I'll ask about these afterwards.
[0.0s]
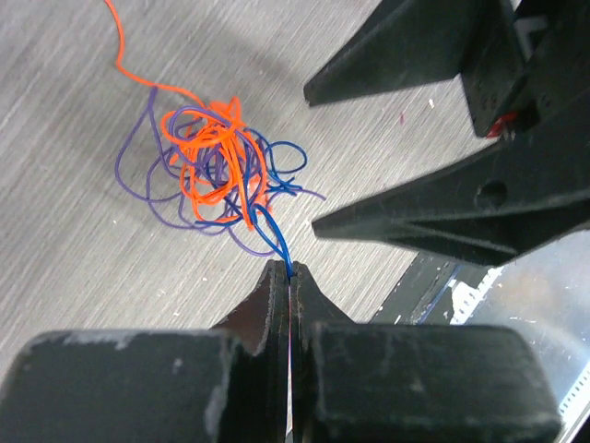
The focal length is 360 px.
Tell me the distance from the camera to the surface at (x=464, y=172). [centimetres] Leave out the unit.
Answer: 10.9
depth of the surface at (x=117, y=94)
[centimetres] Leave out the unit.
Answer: 22.6
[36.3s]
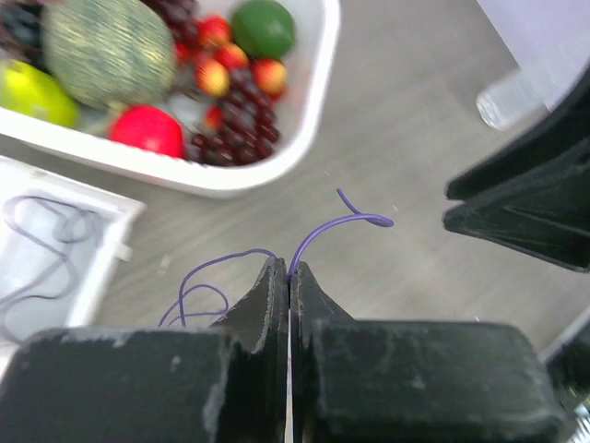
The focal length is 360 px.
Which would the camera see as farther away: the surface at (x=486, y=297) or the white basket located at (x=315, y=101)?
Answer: surface at (x=486, y=297)
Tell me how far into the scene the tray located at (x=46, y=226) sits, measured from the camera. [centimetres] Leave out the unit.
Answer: 38.0
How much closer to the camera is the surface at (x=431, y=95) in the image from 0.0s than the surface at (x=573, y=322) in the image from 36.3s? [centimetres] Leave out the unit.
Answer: 21.5
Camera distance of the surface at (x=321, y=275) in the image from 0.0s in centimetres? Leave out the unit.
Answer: 32.7
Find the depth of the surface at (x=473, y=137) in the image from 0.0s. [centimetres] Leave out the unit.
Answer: 36.0
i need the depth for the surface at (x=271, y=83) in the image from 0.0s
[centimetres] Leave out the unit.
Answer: 26.4
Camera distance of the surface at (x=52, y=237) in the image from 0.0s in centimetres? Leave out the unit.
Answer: 23.2
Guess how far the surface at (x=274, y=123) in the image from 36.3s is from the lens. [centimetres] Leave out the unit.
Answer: 44.2
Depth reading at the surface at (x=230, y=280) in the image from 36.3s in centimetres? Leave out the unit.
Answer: 42.3
